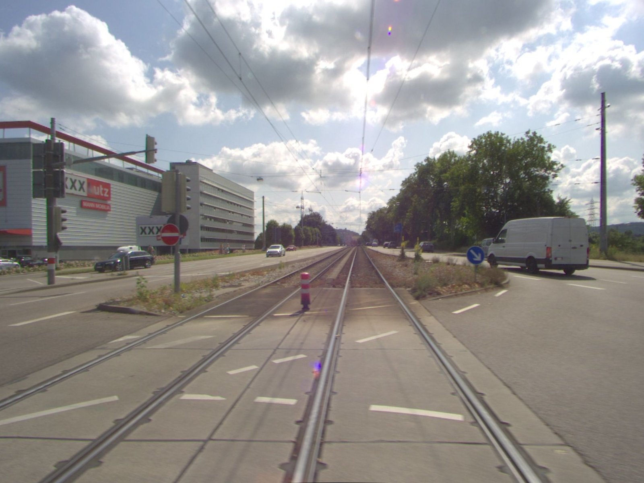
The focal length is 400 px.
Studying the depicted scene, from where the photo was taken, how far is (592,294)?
11.0 meters

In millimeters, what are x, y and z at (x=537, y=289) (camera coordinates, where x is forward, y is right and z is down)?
(12173, 6787, 1446)

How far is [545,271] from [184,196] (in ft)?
49.9

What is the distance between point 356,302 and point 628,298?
7.45 metres

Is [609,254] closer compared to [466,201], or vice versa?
[609,254]

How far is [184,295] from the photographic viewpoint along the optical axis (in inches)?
443

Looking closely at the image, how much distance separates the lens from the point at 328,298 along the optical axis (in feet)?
35.0

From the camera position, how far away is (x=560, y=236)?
53.7 ft

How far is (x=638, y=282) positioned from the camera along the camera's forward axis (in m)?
14.8

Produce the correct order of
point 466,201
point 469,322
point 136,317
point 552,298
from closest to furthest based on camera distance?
1. point 469,322
2. point 136,317
3. point 552,298
4. point 466,201

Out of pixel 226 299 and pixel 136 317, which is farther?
pixel 226 299

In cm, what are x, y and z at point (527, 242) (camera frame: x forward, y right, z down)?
(1843, 974, 3)

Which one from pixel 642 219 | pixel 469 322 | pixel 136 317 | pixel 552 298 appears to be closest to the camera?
pixel 469 322

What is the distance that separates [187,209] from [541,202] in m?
40.1

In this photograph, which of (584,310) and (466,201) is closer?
(584,310)

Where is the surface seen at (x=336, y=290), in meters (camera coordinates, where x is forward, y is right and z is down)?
(12.72, 0.46, 1.52)

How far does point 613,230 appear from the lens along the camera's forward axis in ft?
115

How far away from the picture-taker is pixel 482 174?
45305 mm

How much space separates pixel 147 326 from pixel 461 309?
21.4 ft

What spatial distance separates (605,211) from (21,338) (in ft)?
116

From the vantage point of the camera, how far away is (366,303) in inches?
381

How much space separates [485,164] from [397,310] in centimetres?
4199

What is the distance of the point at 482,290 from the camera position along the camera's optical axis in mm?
11315
